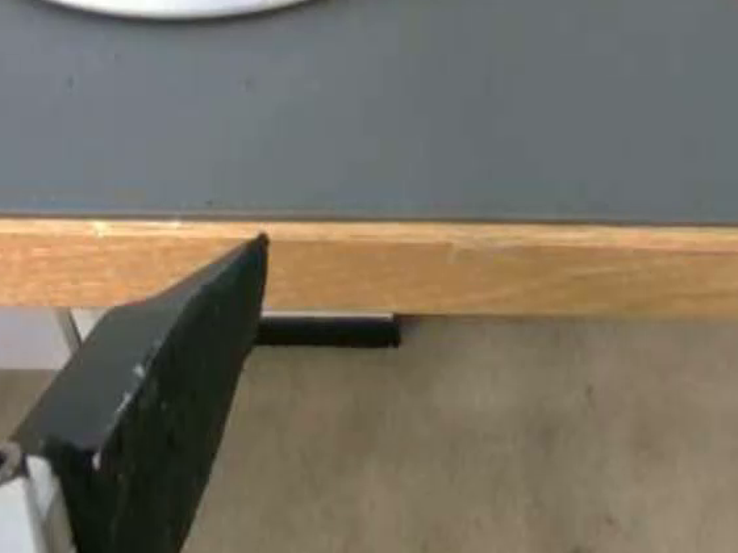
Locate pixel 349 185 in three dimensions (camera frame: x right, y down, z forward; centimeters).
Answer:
(-0.5, -1.9, 17.9)

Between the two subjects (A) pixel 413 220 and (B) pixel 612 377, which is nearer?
(A) pixel 413 220

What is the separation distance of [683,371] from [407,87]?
1114 millimetres

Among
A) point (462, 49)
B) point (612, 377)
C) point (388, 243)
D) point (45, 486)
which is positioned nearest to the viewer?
point (45, 486)

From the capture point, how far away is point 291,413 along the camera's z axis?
1136mm

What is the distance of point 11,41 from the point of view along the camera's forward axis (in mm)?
223

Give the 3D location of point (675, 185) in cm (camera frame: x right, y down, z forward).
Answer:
(9.1, -2.0, 17.9)

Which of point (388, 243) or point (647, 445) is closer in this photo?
point (388, 243)

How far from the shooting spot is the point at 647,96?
0.208 metres

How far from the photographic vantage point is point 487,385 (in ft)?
3.768

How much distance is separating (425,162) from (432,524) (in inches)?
34.16

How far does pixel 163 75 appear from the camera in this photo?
0.693 feet

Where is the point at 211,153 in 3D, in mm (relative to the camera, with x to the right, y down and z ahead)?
(-43, -26, 188)

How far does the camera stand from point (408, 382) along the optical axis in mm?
1161

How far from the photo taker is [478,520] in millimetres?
987

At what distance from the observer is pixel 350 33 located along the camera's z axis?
23.1 cm

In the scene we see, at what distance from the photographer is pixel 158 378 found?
0.093m

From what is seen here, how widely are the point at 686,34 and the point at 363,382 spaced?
0.965 m

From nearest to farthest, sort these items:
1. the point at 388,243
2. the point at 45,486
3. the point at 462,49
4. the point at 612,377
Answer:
1. the point at 45,486
2. the point at 388,243
3. the point at 462,49
4. the point at 612,377

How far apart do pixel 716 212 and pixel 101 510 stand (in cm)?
16.3

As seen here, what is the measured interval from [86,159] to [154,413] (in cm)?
11.1

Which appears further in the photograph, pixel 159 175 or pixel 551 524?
pixel 551 524

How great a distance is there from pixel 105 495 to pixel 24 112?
0.478 ft
